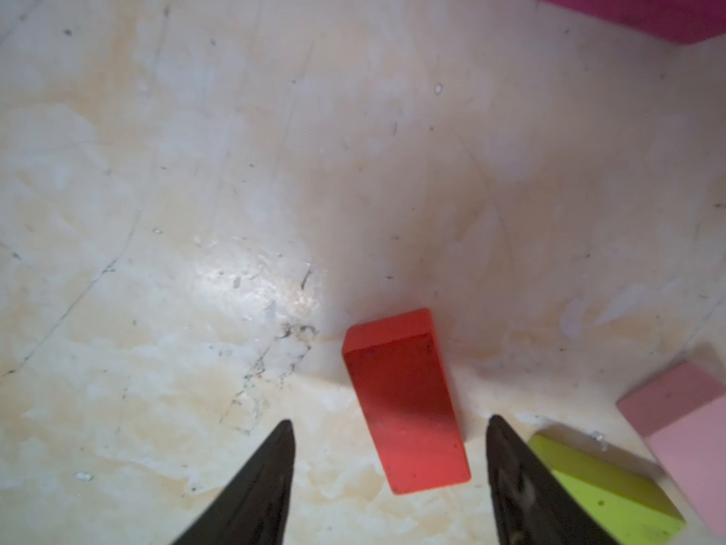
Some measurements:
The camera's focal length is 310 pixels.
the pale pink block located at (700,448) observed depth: 11 centimeters
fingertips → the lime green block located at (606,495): 9 centimeters
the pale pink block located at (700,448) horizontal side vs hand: Right
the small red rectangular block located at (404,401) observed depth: 10 centimeters
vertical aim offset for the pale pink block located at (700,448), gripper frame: 1 centimeter down
